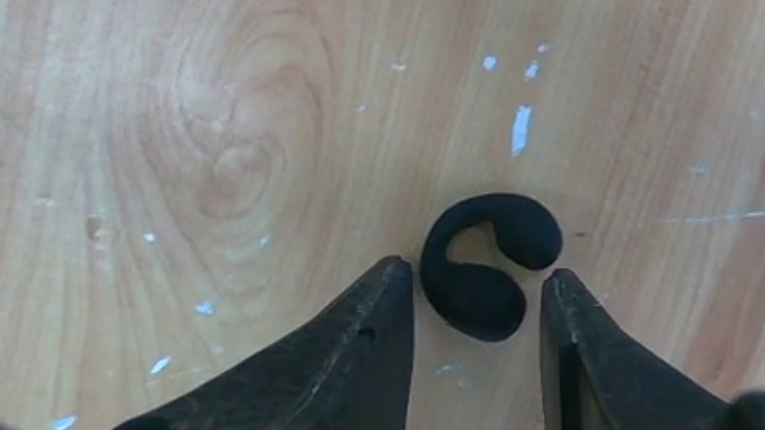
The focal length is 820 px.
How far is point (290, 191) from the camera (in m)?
0.144
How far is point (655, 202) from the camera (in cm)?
15.5
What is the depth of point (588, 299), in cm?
12.5
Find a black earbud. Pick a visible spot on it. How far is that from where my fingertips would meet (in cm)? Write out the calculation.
Where the fingertips would meet: pixel (472, 283), depth ≈ 14.9 cm
Black earbud: pixel (476, 297), depth ≈ 15.3 cm
Ahead = object depth − fingertip depth = 15.3 − 14.9 = 0.4 cm
Right of the fingertips ≈ 0.1 cm
Down from the fingertips ≈ 0.3 cm
Distance = √(ahead² + right² + down²) = √(0.4² + 0.1² + 0.3²) = 0.5 cm
